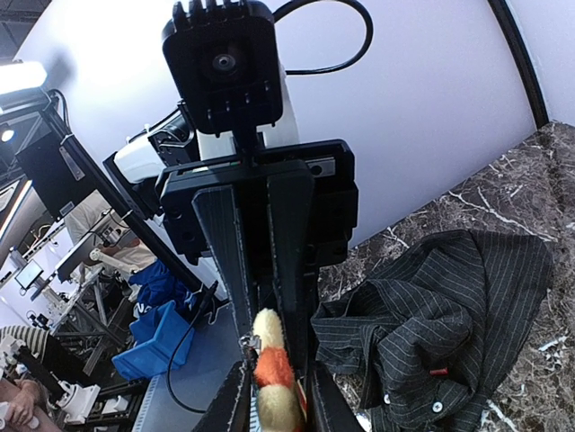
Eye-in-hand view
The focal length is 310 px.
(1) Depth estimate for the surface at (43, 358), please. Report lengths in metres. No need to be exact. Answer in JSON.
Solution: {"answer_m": 1.85}
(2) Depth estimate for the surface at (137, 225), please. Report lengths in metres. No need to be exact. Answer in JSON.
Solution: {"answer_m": 0.73}
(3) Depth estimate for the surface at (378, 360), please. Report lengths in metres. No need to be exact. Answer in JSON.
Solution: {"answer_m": 0.32}
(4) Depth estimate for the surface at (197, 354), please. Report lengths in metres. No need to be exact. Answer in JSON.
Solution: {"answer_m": 0.71}
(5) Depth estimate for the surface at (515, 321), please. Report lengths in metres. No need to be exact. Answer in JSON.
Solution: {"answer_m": 0.30}
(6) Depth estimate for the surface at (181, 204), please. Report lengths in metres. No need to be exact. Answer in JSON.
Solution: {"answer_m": 0.15}
